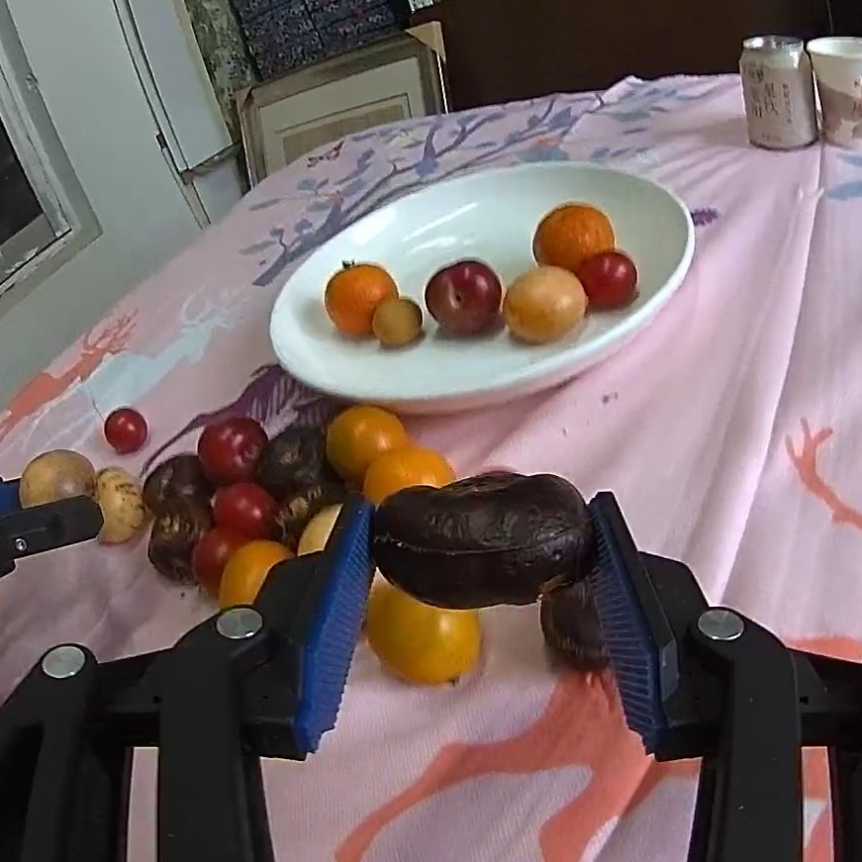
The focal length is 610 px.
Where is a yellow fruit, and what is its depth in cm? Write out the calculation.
Pixel: (360, 432)
Endpoints: (330, 462), (392, 413)
Apparent size = sqrt((392 - 330)^2 + (462 - 413)^2) = 79 px
Real size: about 3.6 cm
Depth = focal length * real size / apparent size = 610 * 3.6 / 79 = 27.8 cm
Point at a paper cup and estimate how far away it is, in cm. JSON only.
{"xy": [850, 66], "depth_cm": 37.6}
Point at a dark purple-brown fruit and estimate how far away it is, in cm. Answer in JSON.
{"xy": [179, 482], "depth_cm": 28.4}
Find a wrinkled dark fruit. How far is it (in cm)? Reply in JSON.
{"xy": [487, 539], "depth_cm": 10.5}
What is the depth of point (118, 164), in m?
1.304
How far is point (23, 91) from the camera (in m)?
1.071
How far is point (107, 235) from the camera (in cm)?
130.0
